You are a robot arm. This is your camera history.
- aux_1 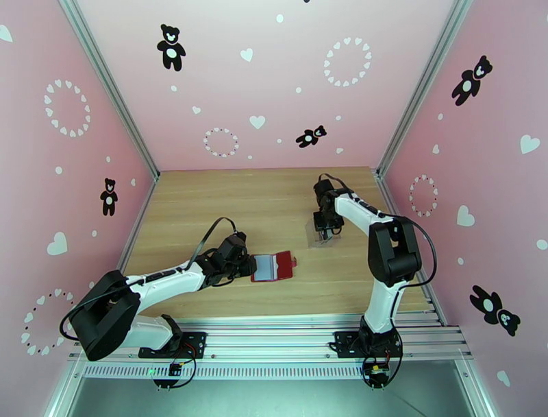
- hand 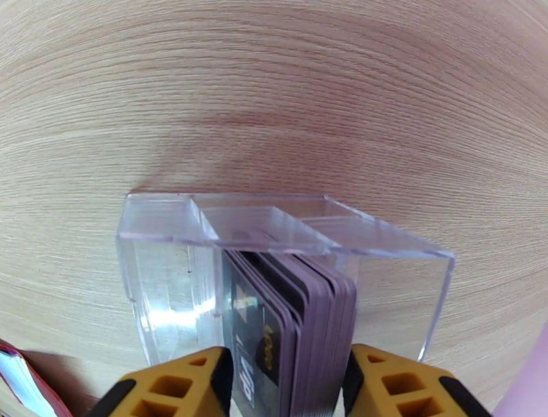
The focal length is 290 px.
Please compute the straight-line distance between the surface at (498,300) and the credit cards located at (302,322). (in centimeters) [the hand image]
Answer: 19.2
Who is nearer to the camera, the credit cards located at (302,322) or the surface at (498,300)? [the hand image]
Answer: credit cards located at (302,322)
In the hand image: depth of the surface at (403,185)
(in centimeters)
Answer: 13.1
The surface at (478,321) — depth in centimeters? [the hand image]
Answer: 16.7
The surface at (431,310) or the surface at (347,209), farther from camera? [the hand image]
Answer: surface at (431,310)
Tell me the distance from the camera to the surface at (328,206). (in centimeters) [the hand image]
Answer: 12.8
